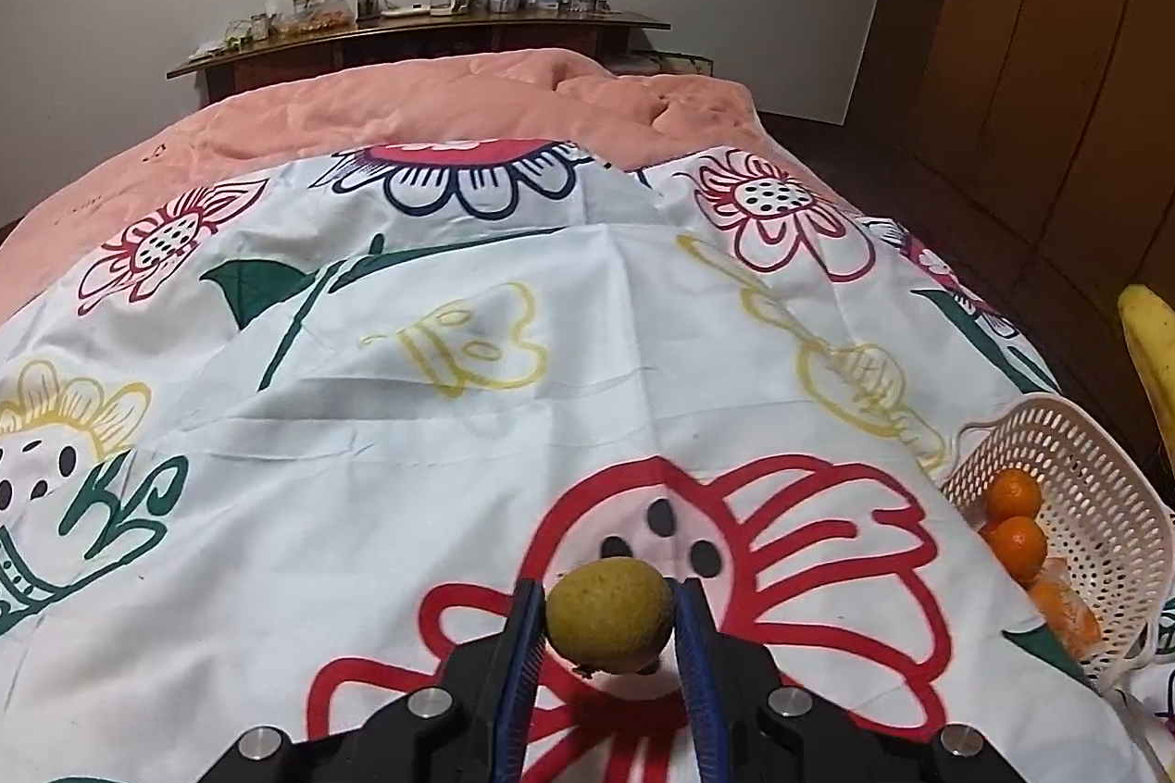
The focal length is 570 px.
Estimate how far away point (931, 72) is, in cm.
156.1
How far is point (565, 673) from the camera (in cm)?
15.2
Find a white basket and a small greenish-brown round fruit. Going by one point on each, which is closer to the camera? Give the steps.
White basket: at (1066, 446), depth ≈ 28.4 cm
Small greenish-brown round fruit: at (608, 617), depth ≈ 11.1 cm
Comparison: 11.1 < 28.4
Closer to the camera: small greenish-brown round fruit
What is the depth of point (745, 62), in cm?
247.0
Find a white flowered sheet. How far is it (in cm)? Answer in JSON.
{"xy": [274, 454], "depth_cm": 17.9}
